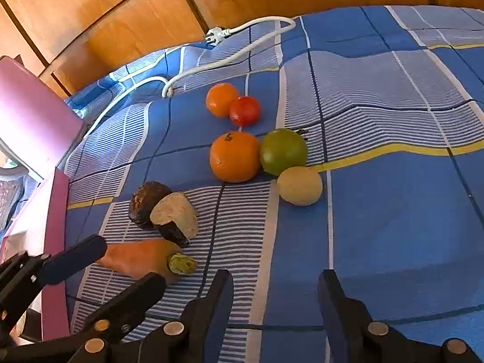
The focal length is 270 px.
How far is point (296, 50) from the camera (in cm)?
27.1
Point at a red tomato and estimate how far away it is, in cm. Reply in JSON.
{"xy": [245, 111], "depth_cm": 22.9}
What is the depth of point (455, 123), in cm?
16.7
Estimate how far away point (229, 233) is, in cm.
17.8
